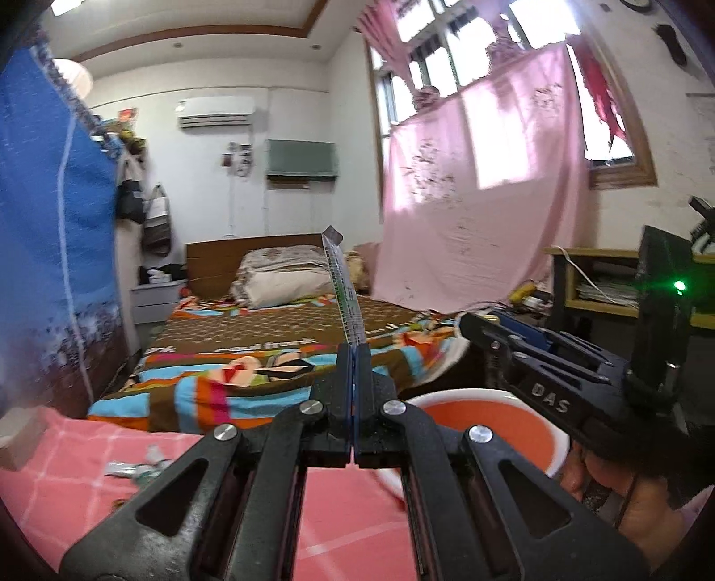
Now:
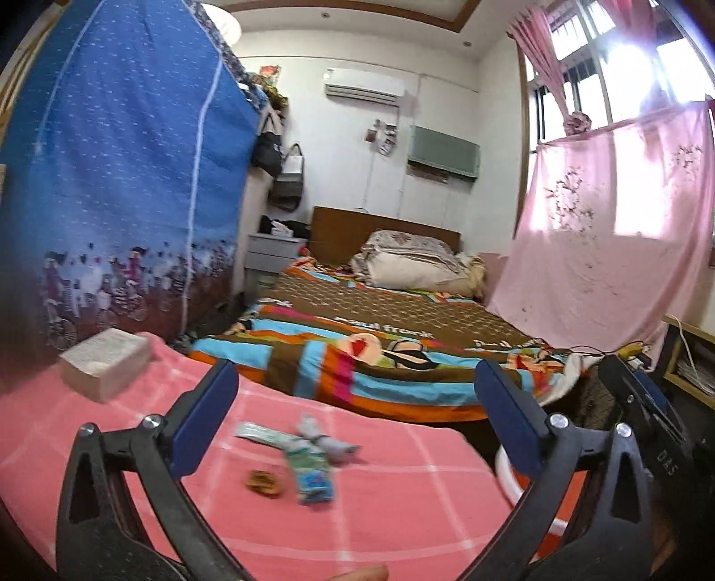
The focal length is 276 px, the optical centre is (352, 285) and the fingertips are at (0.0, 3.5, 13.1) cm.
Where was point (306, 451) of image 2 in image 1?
[146, 475]
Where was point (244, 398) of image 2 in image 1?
[111, 442]
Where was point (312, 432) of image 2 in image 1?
[155, 459]
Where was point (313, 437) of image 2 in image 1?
[156, 463]
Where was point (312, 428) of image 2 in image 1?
[156, 455]
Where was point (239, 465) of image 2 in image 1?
[107, 497]
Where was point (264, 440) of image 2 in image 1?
[124, 473]
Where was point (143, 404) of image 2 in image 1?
[43, 464]
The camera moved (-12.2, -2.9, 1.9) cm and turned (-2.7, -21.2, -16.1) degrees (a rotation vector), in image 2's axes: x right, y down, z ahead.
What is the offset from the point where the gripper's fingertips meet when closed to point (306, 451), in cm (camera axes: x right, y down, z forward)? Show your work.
In image 1: (146, 475)
Lens distortion: too large to triangulate
Depth ~ 21.4 cm
Right of the camera ~ -4.2 cm
Down from the camera ~ 15.0 cm
Offset = (right, down, depth) - fingertips = (-4.2, 15.0, 21.4) - (0.0, 3.5, 13.1) = (-4.2, 11.5, 8.3) cm
If I closed now, would that point be between the fingertips? no
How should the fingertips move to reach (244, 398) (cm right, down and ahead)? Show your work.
In image 1: (111, 442)
Lens distortion: too large to triangulate
Depth ~ 29.1 cm
Right of the camera ~ -13.0 cm
Down from the camera ~ 13.6 cm
Offset = (right, down, depth) - fingertips = (-13.0, 13.6, 29.1) - (0.0, 3.5, 13.1) = (-13.0, 10.1, 16.0) cm
If I closed now, would that point be between the fingertips? no
